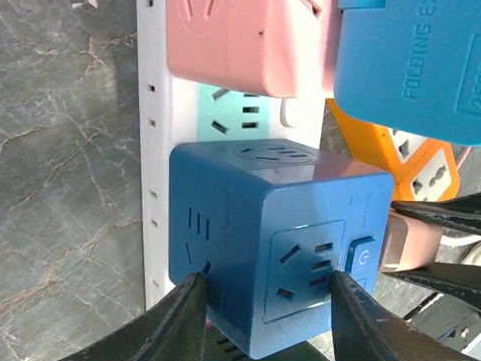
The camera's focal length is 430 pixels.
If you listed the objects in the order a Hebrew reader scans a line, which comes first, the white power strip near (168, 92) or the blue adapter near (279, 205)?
The blue adapter

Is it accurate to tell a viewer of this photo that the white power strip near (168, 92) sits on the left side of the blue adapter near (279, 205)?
Yes

